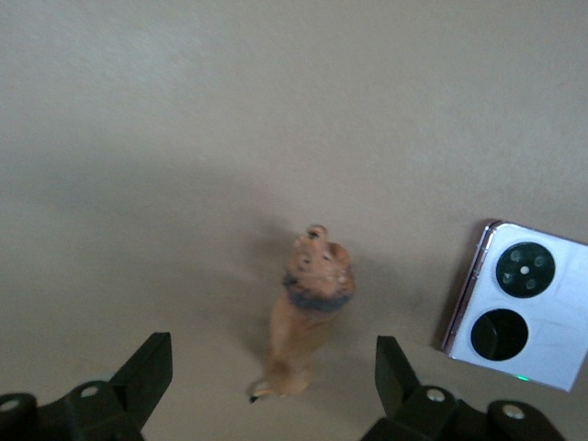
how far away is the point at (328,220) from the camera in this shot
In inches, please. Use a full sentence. Looking through the camera, the point at (328,220) is about 8.4 inches away.
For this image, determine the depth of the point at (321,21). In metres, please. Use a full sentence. Measured from the camera, the point at (321,21) is 0.198 metres away.
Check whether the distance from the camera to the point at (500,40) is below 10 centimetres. nope
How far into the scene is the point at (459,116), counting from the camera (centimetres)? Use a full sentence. The distance between the lens and the point at (459,116) is 20.1 centimetres.
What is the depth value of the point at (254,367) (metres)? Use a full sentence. From the lens, the point at (254,367) is about 0.227 metres away.
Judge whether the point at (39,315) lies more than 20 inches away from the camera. nope
